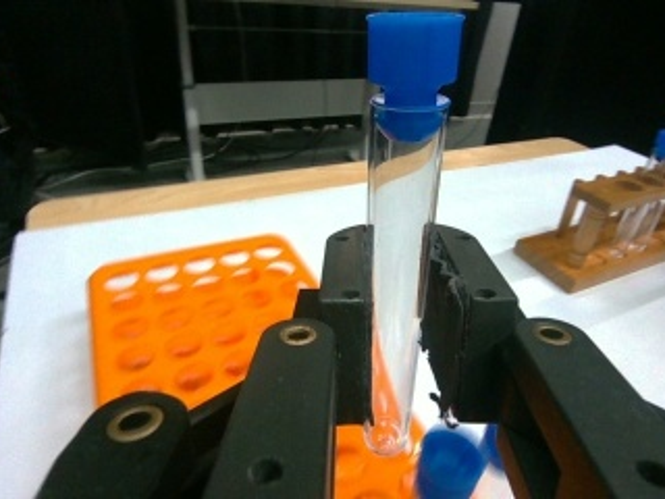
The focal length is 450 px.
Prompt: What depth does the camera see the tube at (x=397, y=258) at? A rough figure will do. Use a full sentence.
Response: From the viewpoint of this photo, the tube at (x=397, y=258) is 0.08 m away.

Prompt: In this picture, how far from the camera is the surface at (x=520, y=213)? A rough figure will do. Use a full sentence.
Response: From the viewpoint of this photo, the surface at (x=520, y=213) is 0.48 m away.

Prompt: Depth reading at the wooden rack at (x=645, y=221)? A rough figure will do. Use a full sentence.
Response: The estimated depth of the wooden rack at (x=645, y=221) from the camera is 0.39 m.

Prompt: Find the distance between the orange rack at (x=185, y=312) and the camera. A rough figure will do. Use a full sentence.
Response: From the viewpoint of this photo, the orange rack at (x=185, y=312) is 0.25 m away.

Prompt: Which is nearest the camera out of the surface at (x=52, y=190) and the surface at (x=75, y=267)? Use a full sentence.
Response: Between the surface at (x=52, y=190) and the surface at (x=75, y=267), the one more in the foreground is the surface at (x=75, y=267).

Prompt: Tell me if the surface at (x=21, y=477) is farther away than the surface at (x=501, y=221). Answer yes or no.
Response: No

